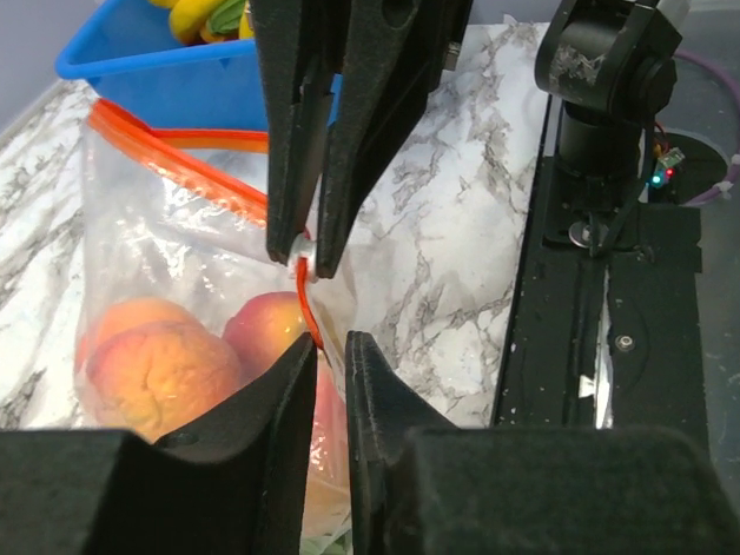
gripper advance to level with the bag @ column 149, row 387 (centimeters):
2
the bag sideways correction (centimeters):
8 left
